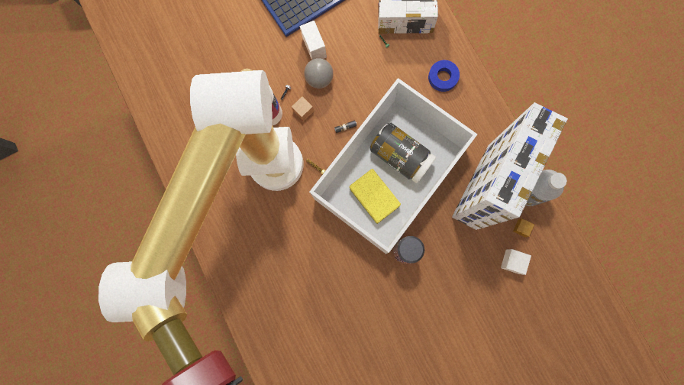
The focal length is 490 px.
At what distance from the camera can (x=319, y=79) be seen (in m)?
1.089

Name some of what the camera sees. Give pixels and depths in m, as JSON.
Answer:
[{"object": "bottle", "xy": [547, 187], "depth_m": 0.954}, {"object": "box", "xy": [510, 169], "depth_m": 0.799}, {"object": "sponge", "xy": [374, 195], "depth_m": 1.066}]

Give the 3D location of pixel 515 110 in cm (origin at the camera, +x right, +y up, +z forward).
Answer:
(64.1, 30.3, 180.8)

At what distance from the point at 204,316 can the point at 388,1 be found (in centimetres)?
123.6

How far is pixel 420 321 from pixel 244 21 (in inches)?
31.88

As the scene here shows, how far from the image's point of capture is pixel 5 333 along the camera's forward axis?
1.761 metres

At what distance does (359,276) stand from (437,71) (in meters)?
0.498

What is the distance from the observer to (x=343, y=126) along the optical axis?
43.95 inches

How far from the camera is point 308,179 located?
1.116 m

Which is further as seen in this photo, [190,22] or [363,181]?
[190,22]

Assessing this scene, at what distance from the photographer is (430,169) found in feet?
3.629

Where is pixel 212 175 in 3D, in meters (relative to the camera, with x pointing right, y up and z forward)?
(-0.193, 0.026, 0.730)

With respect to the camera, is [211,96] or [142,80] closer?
[211,96]

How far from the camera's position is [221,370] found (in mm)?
722

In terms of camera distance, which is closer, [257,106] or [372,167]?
[257,106]

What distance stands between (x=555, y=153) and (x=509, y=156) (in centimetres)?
110.0

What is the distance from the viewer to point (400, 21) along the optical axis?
1.103 m

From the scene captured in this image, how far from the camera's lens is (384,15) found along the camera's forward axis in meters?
1.084
